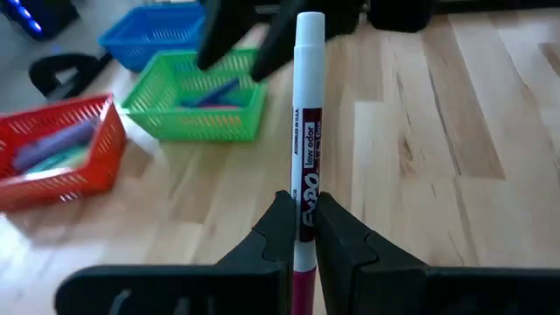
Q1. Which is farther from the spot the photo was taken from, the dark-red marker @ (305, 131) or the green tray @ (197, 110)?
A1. green tray

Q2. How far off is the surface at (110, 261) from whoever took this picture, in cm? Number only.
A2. 25.3

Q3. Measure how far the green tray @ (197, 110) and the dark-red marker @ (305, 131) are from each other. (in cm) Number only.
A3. 21.1

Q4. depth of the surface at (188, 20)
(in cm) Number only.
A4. 46.3

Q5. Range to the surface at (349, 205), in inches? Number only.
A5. 10.0

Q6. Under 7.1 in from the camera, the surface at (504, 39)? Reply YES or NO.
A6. NO

